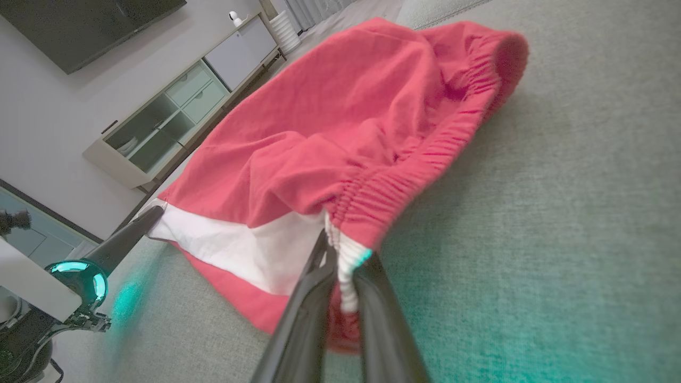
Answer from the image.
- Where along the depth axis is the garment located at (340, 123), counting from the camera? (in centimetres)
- 18.3 centimetres
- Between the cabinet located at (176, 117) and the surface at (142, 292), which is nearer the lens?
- the surface at (142, 292)
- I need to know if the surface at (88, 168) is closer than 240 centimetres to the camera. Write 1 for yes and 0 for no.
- 1
